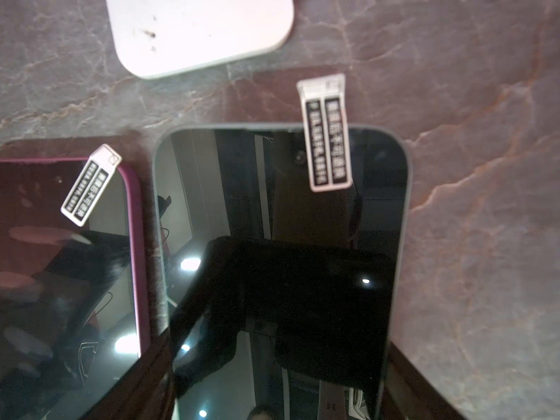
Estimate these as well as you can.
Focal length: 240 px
Q1. How far does the maroon-cased phone seen at (x=43, y=254) lie from the point of view of this shot (m)? Format: JSON
A1. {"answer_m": 0.088}

Q2. Distance, point (x=61, y=88) to the maroon-cased phone seen at (x=43, y=254) (m)? Format: JSON
A2. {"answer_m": 0.064}

Q3. Tell me how far into the scene point (x=125, y=233) sits, measured from the camera. Use m. Format: JSON
A3. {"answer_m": 0.087}

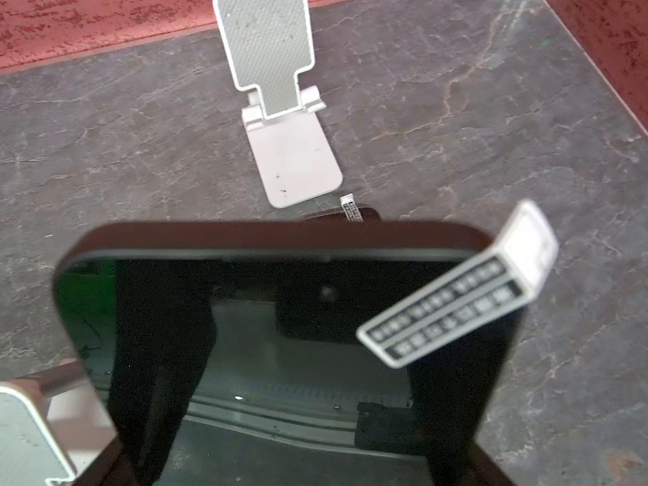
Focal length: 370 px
Q4. How far does point (x=543, y=460) lie from the point of view of this shot (m)? Format: JSON
A4. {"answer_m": 0.247}

Q5. Distance, point (x=545, y=383) to point (x=49, y=485) (m)? Format: JSON
A5. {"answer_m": 0.299}

Q6. Tell me how far into the scene point (x=183, y=399) sits, measured from the camera. Use m. Format: JSON
A6. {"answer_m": 0.071}

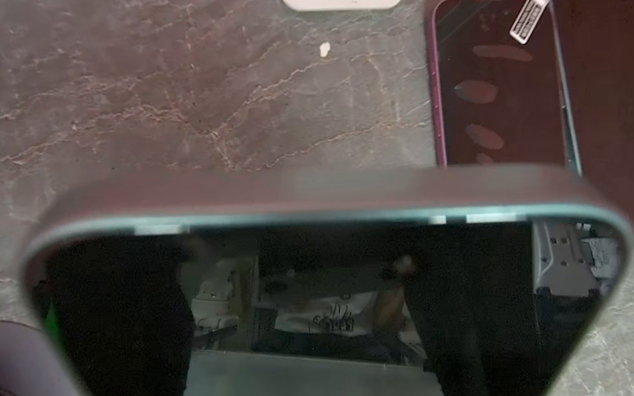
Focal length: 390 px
Q7. How far does point (x=57, y=388) lie from the point of view of this shot (m)? Format: JSON
A7. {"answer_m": 0.177}

Q8. Distance, point (x=493, y=37) to point (x=373, y=109) (m)? Format: JSON
A8. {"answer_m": 0.074}

Q9. Tell me how far into the scene point (x=593, y=46) sits, measured from the camera. Use m. Format: JSON
A9. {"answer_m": 0.215}

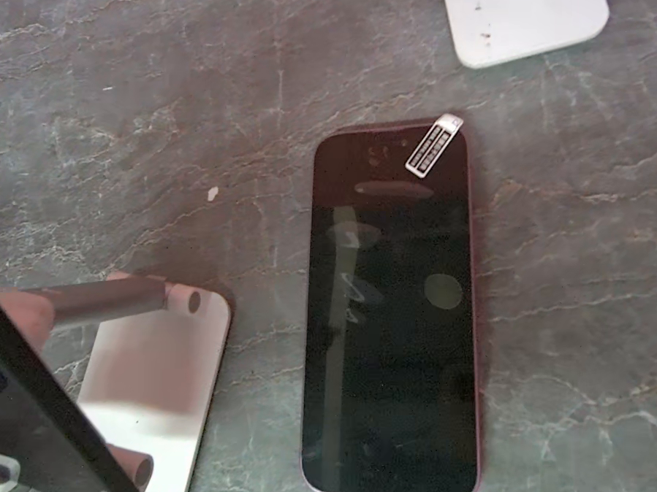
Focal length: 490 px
Q10. How far does point (x=345, y=6) lie from the point of view of this shot (m)? Format: JSON
A10. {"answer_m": 0.264}

Q11. Distance, point (x=432, y=292) to the flat phone seen at (x=391, y=317) (m)? Format: JSON
A11. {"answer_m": 0.020}

Q12. Tell me how far into the scene the flat phone seen at (x=391, y=317) sits, measured from the camera. Use m. Format: JSON
A12. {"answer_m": 0.205}

